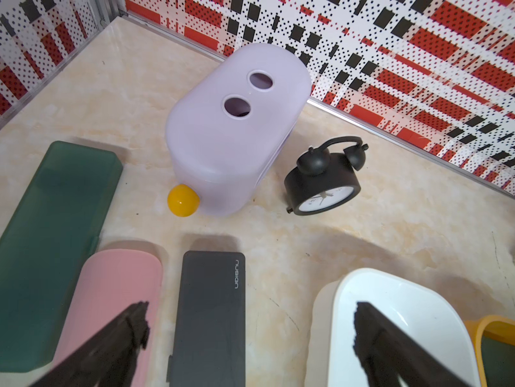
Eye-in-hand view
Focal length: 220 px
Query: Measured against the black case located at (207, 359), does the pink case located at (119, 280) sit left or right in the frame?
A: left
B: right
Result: A
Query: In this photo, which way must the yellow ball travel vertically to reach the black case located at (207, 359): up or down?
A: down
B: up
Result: A
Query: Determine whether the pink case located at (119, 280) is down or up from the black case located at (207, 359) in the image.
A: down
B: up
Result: B
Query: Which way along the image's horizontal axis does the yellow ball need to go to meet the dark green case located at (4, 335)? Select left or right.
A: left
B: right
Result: A
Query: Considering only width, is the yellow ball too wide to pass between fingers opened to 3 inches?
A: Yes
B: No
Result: B
